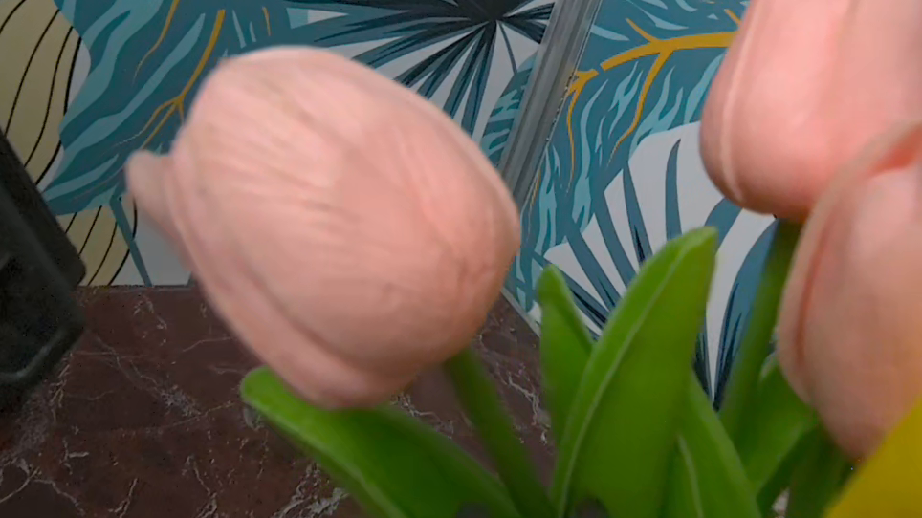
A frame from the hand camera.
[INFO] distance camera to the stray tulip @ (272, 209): 83 mm
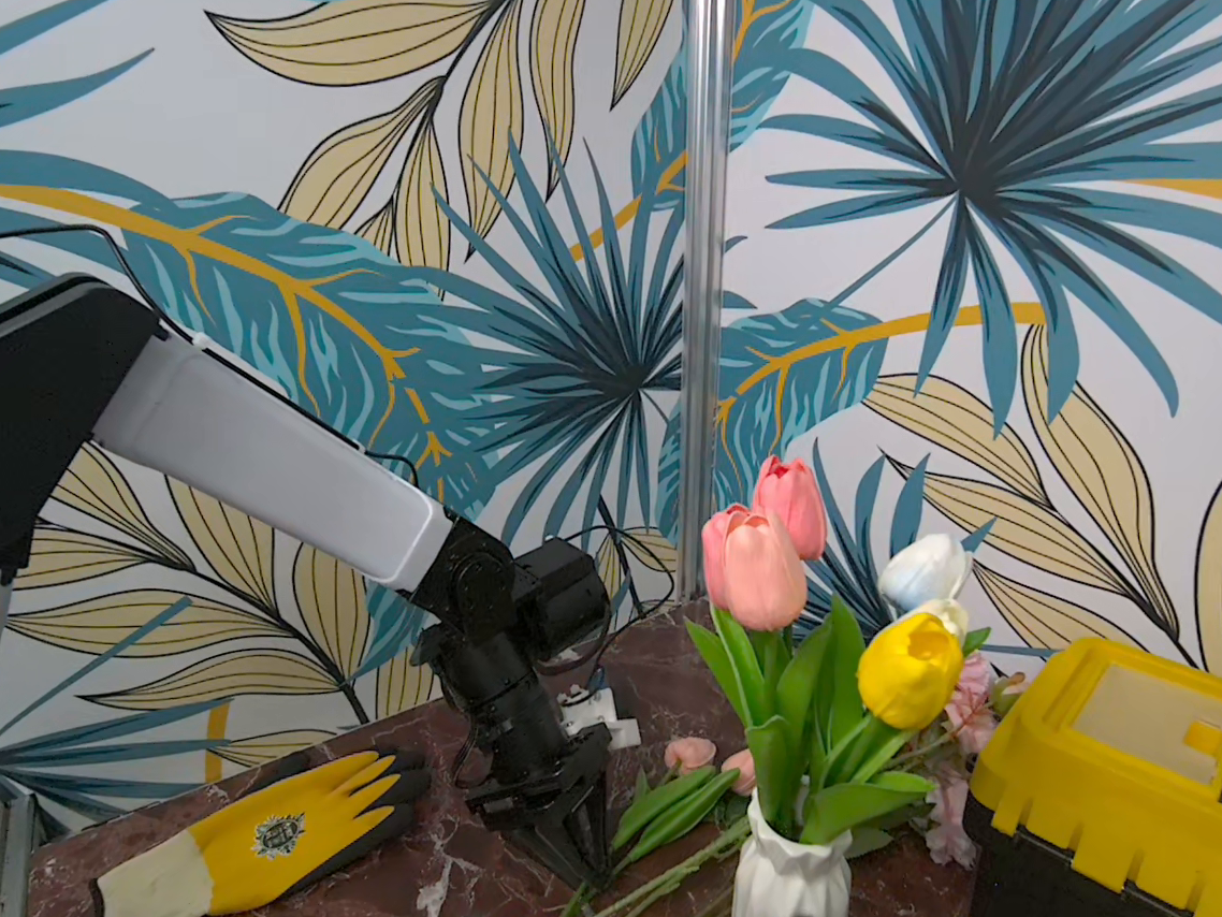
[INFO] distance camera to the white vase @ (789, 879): 358 mm
